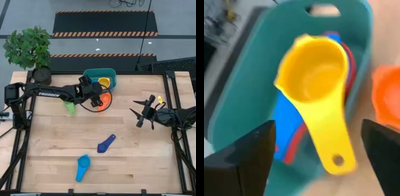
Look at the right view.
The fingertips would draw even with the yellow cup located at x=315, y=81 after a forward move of 0.10 metres.
